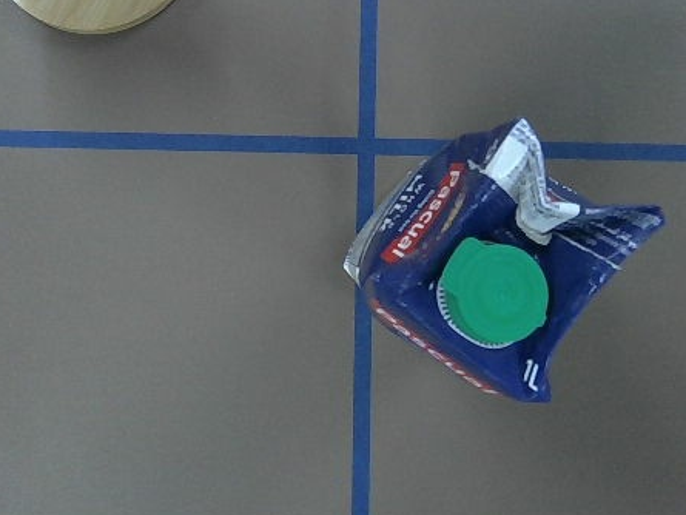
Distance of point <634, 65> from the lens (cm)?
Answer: approximately 42.4 centimeters
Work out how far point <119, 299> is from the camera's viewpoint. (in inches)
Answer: approximately 16.1 inches
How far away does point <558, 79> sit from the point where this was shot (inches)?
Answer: approximately 16.6 inches
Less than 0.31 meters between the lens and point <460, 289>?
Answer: yes
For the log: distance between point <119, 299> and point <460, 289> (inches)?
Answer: approximately 9.9 inches
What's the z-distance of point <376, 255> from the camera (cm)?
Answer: approximately 28.1 centimeters
